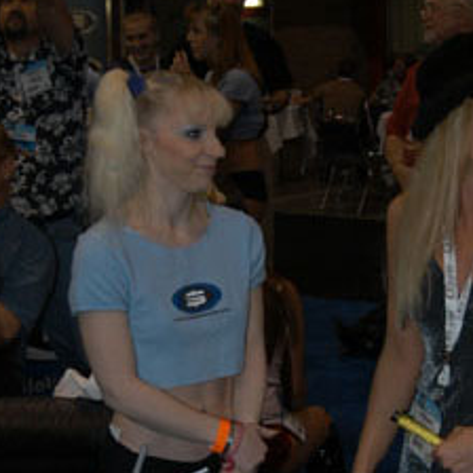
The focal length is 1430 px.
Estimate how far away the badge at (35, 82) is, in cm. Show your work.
Opposite edges: (30, 57), (30, 100)
Actual span: about 15.4 cm
Apparent span = 100 - 57 = 43 px
Distance from the camera = focal length * actual span / apparent span = 1430 * 15.4 / 43 = 512.1 cm
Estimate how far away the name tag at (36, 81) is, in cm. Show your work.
Opposite edges: (31, 57), (31, 99)
Actual span: about 15.1 cm
Apparent span = 99 - 57 = 42 px
Distance from the camera = focal length * actual span / apparent span = 1430 * 15.1 / 42 = 514.1 cm
